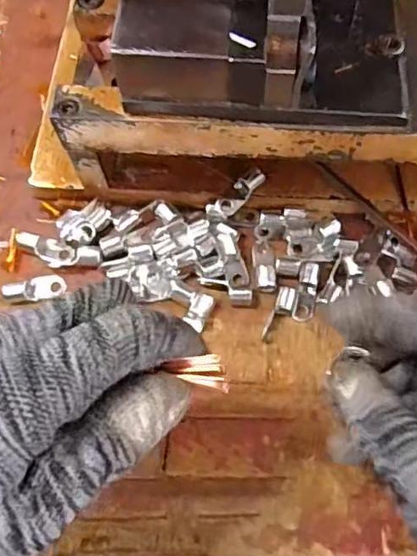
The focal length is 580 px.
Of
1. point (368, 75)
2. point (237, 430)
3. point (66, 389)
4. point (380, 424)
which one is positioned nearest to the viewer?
point (66, 389)

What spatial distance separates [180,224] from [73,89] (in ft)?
0.316

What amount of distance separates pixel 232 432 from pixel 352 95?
0.175 m

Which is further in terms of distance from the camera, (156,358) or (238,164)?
(238,164)

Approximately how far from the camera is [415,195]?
1.075 ft

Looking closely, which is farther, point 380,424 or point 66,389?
point 380,424

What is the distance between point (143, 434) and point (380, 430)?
85mm

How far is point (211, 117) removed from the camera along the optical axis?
0.265 m

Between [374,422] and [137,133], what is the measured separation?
167 mm

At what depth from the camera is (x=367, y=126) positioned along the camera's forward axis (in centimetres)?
26.2

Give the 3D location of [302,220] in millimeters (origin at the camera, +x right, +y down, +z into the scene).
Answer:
(53, -33, 324)

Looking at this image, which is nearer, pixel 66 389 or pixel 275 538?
pixel 66 389

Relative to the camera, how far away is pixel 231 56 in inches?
9.03

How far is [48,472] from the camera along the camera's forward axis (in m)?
0.178

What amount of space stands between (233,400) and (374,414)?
0.344 ft

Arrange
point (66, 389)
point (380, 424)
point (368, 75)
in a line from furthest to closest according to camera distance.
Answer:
1. point (368, 75)
2. point (380, 424)
3. point (66, 389)

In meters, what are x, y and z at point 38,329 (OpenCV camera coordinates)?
(-0.051, 0.015, 0.181)

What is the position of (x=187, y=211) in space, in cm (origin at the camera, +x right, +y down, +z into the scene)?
(-1.2, -3.9, 33.4)

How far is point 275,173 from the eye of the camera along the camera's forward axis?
335 millimetres

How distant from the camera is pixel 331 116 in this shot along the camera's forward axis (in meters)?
0.259

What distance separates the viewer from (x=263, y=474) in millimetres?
295

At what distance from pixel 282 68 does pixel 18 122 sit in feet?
0.665

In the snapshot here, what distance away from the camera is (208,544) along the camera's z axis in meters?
0.284
